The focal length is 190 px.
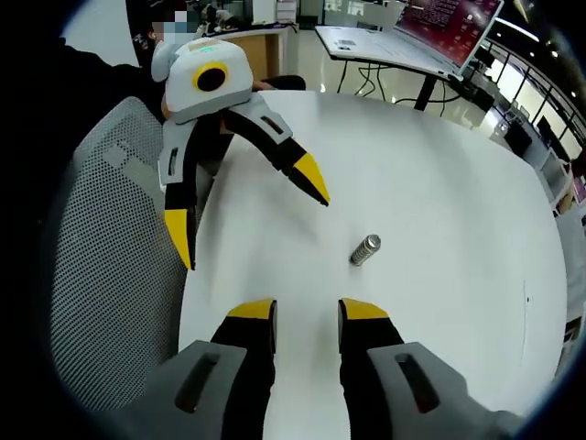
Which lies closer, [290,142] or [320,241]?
[290,142]

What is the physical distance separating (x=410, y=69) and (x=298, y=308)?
1.242ft

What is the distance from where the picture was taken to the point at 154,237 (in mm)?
182

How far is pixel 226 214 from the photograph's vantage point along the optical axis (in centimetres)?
22.5

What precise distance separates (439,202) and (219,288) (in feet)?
1.04

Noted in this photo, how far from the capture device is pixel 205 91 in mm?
114

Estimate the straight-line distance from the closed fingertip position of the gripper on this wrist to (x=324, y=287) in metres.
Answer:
0.06

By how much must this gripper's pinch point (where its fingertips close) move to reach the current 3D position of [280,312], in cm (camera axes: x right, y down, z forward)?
(-2.3, 3.0, 4.8)

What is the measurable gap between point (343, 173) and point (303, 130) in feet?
0.36

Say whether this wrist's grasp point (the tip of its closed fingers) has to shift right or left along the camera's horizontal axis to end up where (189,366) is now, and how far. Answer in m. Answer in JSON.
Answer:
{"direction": "left", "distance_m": 0.041}

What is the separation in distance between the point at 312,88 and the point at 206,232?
210.9cm

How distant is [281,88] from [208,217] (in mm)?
940

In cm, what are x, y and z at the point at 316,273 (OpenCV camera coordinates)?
(1.6, 5.7, 19.3)

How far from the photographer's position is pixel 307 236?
0.697 feet

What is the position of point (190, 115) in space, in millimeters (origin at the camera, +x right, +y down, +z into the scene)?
(-92, -86, 127)

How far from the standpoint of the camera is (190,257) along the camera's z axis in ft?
0.44

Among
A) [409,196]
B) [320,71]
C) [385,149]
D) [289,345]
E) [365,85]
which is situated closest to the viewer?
[289,345]

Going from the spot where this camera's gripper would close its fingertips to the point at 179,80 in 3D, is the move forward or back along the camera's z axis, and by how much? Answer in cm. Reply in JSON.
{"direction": "back", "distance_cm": 2.9}

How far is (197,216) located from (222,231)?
47 millimetres

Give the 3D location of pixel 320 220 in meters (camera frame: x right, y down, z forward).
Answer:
(0.022, 0.003, 0.222)

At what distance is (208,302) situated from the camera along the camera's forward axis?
0.17 meters

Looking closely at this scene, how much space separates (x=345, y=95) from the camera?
1.237ft

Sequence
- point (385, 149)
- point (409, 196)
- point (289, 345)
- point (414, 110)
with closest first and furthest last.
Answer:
point (289, 345) → point (409, 196) → point (385, 149) → point (414, 110)

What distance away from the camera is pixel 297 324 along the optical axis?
16.8 centimetres

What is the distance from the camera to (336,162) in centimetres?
26.8

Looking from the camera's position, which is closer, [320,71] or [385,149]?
[385,149]

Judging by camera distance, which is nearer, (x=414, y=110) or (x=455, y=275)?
(x=455, y=275)
